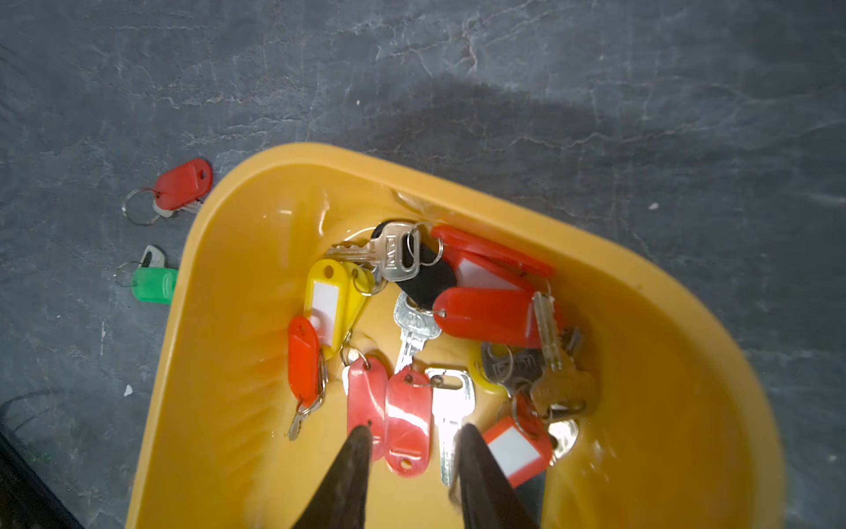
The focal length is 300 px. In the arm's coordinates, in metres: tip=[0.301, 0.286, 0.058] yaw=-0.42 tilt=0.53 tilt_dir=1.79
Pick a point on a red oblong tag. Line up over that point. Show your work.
Red oblong tag: at (410, 399)
Where the gripper would land: (447, 376)
Error right in the image ≈ -0.017 m
Error up in the image ≈ -0.010 m
Image right, in the arm's axes = (cos(yaw), sin(yaw)) = (cos(-0.42), sin(-0.42)) = (0.913, -0.408)
Image up, in the arm's axes = (-sin(yaw), cos(yaw)) = (0.408, 0.913)
Move = error right · image right + error up · image up = -0.017 · (0.913, -0.408) + (-0.010) · (0.408, 0.913) = (-0.020, -0.002) m
Target = tip + move = (0.301, 0.286) + (-0.020, -0.002) = (0.281, 0.284) m
Distance to move = √((-0.020)² + (-0.002)²) = 0.02010 m
Lined up already (within 0.02 m)? 0.02010 ≥ 0.02, so no
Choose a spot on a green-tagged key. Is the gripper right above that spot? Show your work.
Green-tagged key: at (154, 281)
Where the gripper would land: (447, 376)
Error right in the image ≈ -0.200 m
Error up in the image ≈ 0.033 m
Image right, in the arm's axes = (cos(yaw), sin(yaw)) = (cos(-0.42), sin(-0.42)) = (0.913, -0.408)
Image up, in the arm's axes = (-sin(yaw), cos(yaw)) = (0.408, 0.913)
Move = error right · image right + error up · image up = -0.200 · (0.913, -0.408) + 0.033 · (0.408, 0.913) = (-0.169, 0.112) m
Target = tip + move = (0.301, 0.286) + (-0.169, 0.112) = (0.132, 0.398) m
Distance to move = √((-0.169)² + 0.112²) = 0.203 m
Lined up (within 0.02 m)? 0.203 ≥ 0.02, so no
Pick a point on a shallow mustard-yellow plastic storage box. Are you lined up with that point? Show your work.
Shallow mustard-yellow plastic storage box: at (674, 460)
Where the gripper would land: (447, 376)
Error right in the image ≈ 0.069 m
Error up in the image ≈ 0.005 m, ignoring height (the point only appears below the landing spot because of the viewpoint)
Image right, in the arm's axes = (cos(yaw), sin(yaw)) = (cos(-0.42), sin(-0.42)) = (0.913, -0.408)
Image up, in the arm's axes = (-sin(yaw), cos(yaw)) = (0.408, 0.913)
Move = error right · image right + error up · image up = 0.069 · (0.913, -0.408) + 0.005 · (0.408, 0.913) = (0.065, -0.024) m
Target = tip + move = (0.301, 0.286) + (0.065, -0.024) = (0.366, 0.262) m
Distance to move = √(0.065² + (-0.024)²) = 0.069 m
Lined up (within 0.02 m)? 0.069 ≥ 0.02, so no
